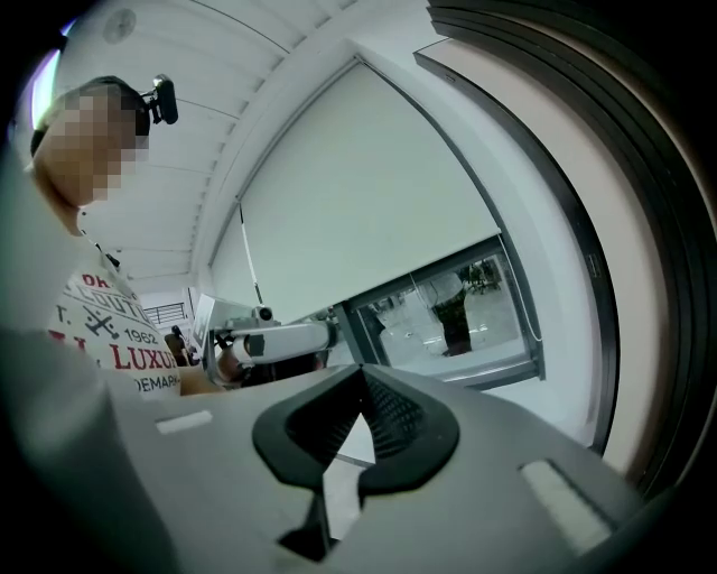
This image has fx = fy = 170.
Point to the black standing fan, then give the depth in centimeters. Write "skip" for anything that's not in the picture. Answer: skip
I'm trying to figure out if the point at (x=279, y=232) or the point at (x=419, y=223) is closer to the camera. Which? Answer: point at (x=419, y=223)
Point to the blind. Write "skip" for anything that's not in the picture. Answer: (x=360, y=190)
